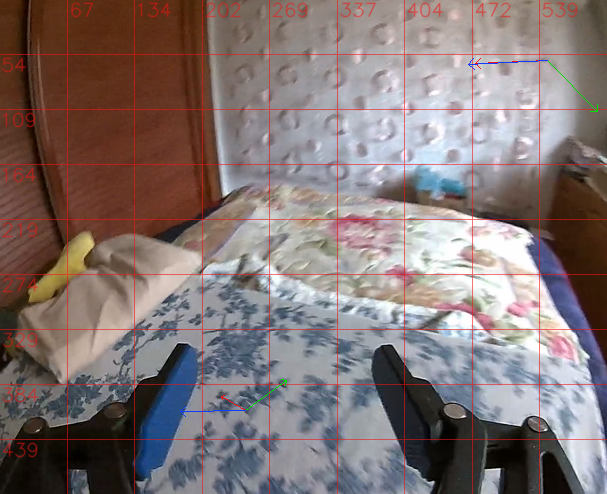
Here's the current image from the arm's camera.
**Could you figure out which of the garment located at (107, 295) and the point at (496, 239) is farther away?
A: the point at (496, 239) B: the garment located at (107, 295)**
A: the point at (496, 239)

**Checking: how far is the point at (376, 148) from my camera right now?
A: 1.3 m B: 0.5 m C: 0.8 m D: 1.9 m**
D: 1.9 m

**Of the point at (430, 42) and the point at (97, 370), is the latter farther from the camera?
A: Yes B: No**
B: No

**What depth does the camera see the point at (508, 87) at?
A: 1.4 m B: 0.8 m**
A: 1.4 m

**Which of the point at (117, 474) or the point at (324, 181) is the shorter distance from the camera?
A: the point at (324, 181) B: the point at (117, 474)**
B: the point at (117, 474)

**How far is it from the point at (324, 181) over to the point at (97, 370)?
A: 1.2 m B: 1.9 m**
B: 1.9 m

